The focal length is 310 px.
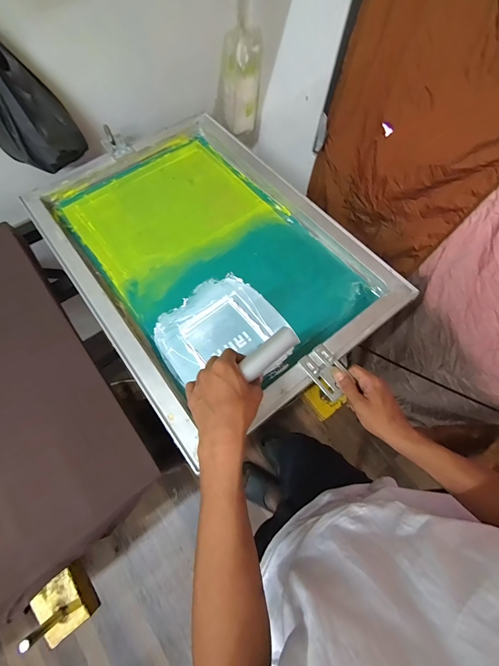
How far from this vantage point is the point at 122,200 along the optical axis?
0.653 metres

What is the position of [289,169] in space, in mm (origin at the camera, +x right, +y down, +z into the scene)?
(124, -514, 960)

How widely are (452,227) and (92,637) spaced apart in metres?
1.593

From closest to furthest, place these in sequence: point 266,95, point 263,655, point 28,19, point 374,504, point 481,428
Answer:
point 263,655 → point 374,504 → point 28,19 → point 481,428 → point 266,95

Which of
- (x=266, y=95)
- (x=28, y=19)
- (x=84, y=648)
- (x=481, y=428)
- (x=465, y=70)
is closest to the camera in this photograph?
(x=465, y=70)

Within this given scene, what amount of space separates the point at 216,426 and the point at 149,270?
0.379m

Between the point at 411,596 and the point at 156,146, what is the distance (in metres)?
0.877

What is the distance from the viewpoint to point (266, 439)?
1212mm

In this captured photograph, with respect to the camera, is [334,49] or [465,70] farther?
[334,49]

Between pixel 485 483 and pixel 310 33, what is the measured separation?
0.895 meters

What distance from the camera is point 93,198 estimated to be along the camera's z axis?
2.180ft

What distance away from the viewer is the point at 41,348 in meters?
0.520

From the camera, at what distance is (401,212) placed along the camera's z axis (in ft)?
2.316

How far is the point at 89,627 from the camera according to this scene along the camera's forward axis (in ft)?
3.350

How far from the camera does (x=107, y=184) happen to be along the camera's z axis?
683mm

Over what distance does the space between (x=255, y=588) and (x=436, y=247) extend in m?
0.689

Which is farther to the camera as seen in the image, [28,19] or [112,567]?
[112,567]

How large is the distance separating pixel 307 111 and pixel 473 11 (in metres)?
0.399

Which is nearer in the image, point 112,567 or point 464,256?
point 464,256

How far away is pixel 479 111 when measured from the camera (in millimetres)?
496

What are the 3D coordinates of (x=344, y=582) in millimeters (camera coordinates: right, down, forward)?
(90, 237, 290)

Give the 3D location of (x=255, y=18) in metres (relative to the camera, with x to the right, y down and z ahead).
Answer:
(0.013, -0.761, 0.739)

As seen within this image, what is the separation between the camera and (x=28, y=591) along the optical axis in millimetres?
415
